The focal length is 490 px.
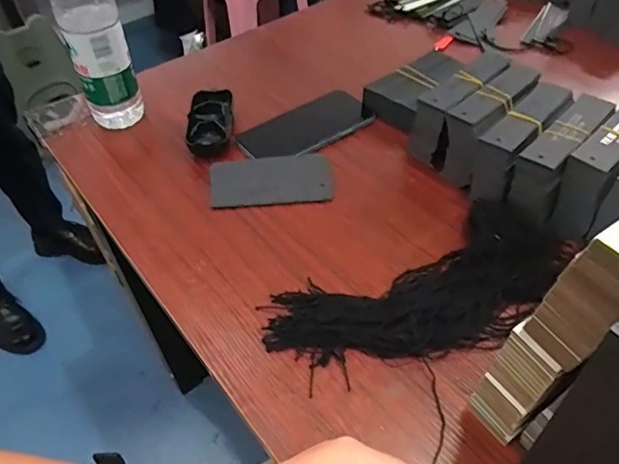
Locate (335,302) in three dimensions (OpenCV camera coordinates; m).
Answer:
(0.021, 0.058, 0.402)

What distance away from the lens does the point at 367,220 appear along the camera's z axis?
0.487m

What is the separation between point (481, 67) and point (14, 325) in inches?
46.88

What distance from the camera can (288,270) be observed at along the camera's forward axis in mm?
447

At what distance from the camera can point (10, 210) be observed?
1.387m

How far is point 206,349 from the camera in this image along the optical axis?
39.0 centimetres

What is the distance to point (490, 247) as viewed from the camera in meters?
0.427

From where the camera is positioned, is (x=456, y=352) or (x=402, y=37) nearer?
(x=456, y=352)

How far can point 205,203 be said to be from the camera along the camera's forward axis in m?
0.503

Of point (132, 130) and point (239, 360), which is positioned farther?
point (132, 130)

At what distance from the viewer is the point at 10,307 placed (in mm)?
1192

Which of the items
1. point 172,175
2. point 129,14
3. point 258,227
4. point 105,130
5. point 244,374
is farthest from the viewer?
point 129,14

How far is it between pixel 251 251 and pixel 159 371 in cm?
80.4

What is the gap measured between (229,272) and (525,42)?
1.826ft

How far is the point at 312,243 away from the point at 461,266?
138mm

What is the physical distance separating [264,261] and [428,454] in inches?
8.25

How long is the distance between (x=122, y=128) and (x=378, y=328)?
1.375ft

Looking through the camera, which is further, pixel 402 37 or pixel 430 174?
pixel 402 37

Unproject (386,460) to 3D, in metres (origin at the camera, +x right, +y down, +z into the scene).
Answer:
(0.038, 0.114, 0.246)

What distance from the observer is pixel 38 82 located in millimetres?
1690

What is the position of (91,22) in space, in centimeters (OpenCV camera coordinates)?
(-23.2, -22.4, 51.3)

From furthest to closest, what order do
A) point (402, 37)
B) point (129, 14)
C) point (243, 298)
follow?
point (129, 14)
point (402, 37)
point (243, 298)

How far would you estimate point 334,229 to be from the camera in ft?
1.594
